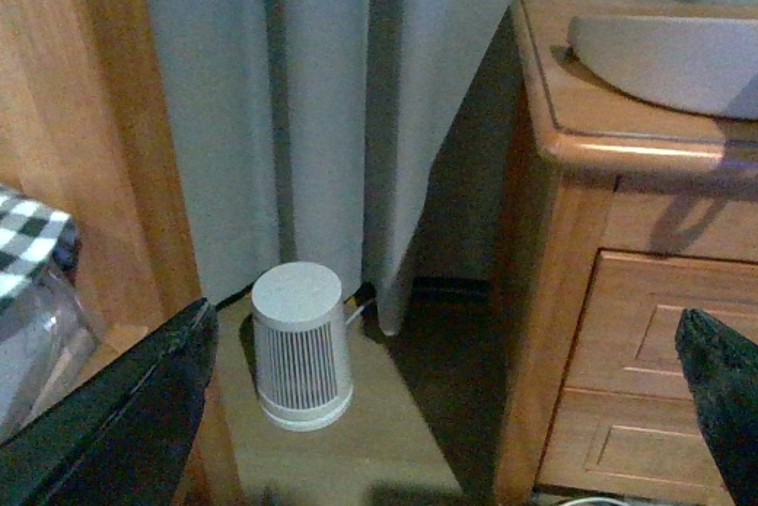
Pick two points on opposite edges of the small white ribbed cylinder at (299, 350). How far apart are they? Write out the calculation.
True size ≈ 22.7 cm
Edge pixels: (290, 263), (309, 430)
Size in the image = sqrt((309 - 290)^2 + (430 - 263)^2) = 168 px
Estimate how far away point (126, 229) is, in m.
0.312
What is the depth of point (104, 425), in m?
0.071
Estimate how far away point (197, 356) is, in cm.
9.3
